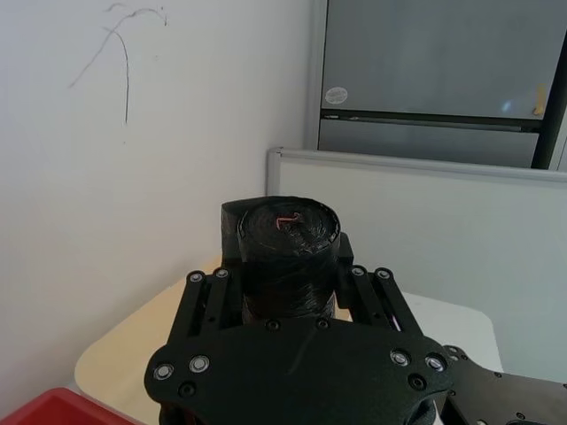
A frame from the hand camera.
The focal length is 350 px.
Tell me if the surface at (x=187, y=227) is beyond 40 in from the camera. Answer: No
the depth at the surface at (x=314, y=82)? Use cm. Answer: 110.5
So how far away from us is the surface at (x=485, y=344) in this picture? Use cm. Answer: 57.1
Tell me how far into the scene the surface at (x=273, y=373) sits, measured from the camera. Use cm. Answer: 10.5
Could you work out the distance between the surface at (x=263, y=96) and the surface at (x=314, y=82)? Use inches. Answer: 13.8
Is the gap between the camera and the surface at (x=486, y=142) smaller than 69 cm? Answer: No
